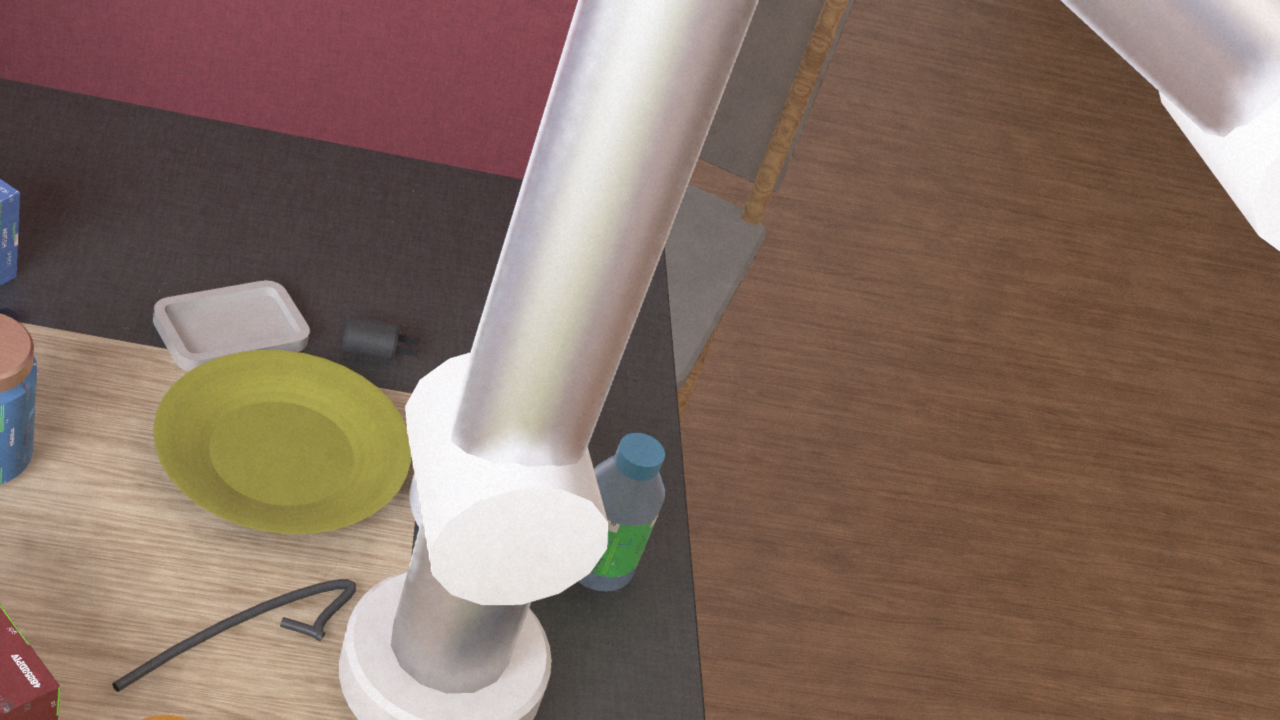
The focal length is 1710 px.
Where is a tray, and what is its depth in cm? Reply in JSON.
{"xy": [229, 322], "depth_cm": 123.0}
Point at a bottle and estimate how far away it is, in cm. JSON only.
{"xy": [627, 508], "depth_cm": 109.2}
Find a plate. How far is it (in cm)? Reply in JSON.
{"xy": [282, 441], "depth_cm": 115.8}
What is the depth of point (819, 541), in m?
2.60
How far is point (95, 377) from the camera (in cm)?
116.1
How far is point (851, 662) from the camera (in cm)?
243.9
